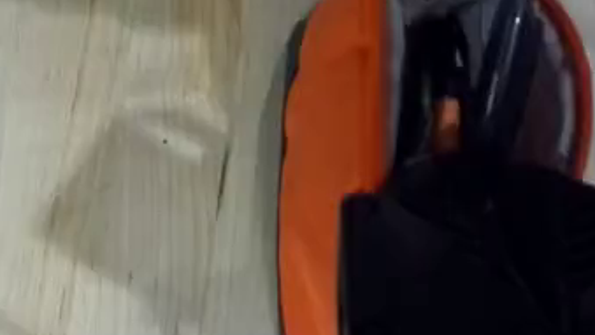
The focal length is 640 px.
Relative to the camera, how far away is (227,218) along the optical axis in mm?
287

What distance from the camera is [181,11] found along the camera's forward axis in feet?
0.90

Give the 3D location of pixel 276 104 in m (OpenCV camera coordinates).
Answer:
(-0.009, -0.028, 0.284)

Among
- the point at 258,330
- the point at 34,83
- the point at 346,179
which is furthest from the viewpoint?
the point at 258,330

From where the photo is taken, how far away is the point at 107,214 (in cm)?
28.0

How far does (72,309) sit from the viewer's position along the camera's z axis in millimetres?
284

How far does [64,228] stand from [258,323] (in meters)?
0.09

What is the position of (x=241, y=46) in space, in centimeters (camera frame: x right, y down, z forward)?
(-2.5, -5.3, 27.8)

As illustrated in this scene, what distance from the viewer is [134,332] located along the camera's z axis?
288 mm

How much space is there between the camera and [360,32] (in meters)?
0.21

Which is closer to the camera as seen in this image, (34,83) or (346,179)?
(346,179)

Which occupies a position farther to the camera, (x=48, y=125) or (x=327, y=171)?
(x=48, y=125)

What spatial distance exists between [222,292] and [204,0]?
12.9cm

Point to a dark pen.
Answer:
(502, 46)

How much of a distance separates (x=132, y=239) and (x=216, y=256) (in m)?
0.04

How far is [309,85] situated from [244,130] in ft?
0.21

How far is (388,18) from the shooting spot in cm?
20.6

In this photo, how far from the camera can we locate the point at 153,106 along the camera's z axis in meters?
0.28
